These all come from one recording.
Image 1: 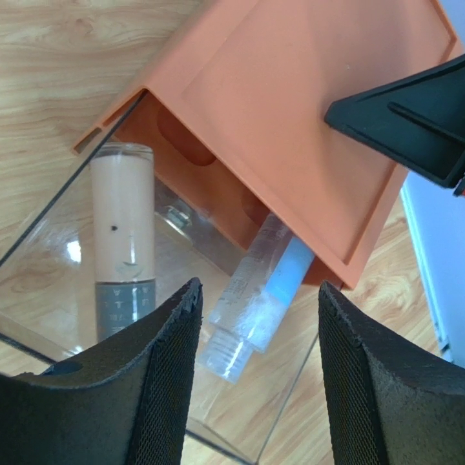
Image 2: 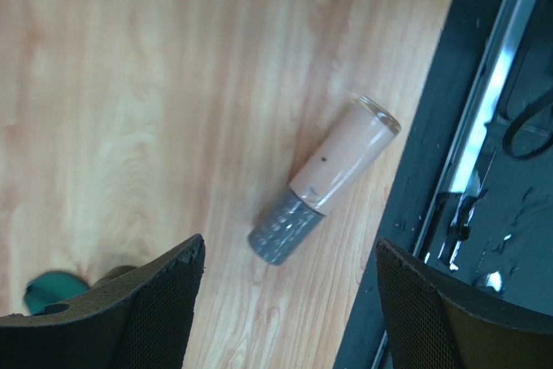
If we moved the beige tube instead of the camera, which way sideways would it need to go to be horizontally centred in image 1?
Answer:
right
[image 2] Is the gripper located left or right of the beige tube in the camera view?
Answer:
left
